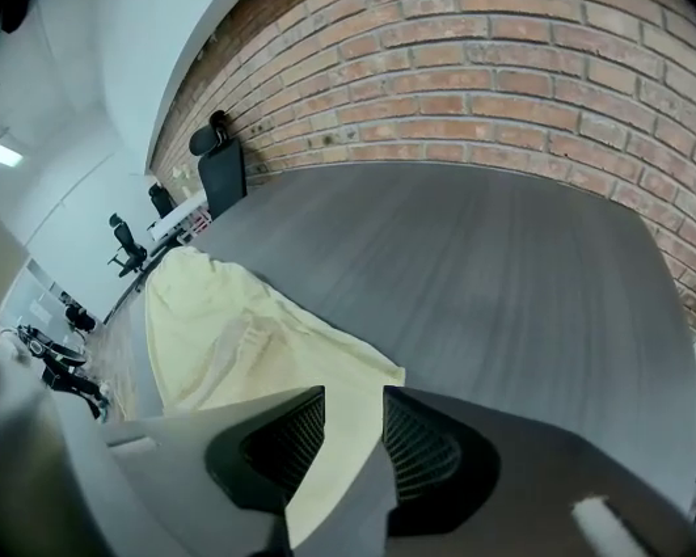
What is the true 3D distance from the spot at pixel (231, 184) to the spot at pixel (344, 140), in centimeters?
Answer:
~59.4 centimeters
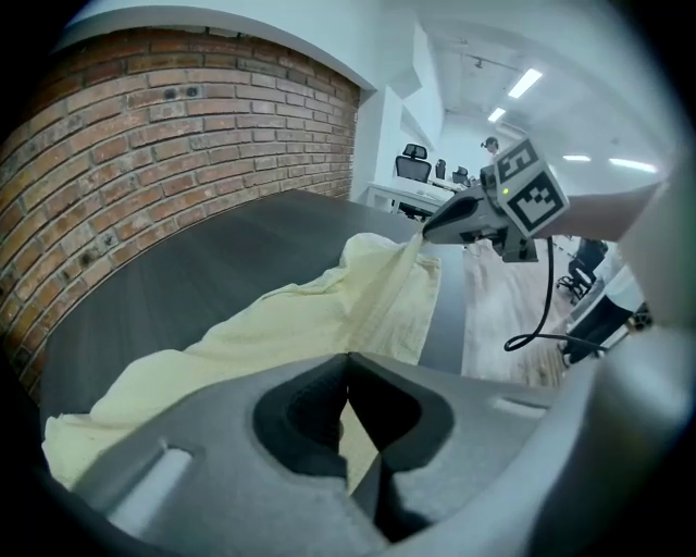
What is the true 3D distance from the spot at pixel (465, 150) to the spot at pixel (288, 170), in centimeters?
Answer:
~483.5 centimeters
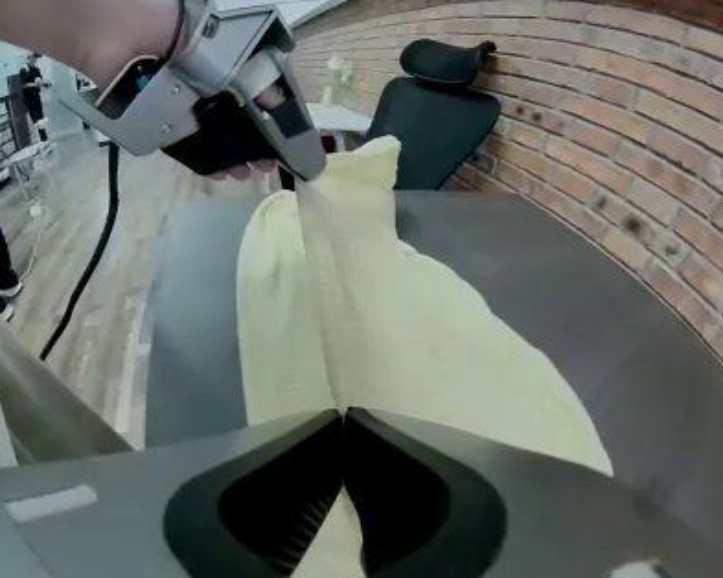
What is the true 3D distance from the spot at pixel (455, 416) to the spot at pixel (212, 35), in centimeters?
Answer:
~27.9 centimeters
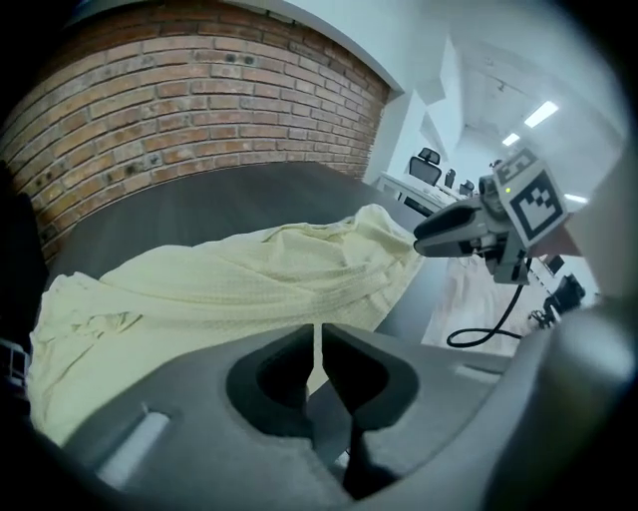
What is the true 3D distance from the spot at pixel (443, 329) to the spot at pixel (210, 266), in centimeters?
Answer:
~158.3 centimeters
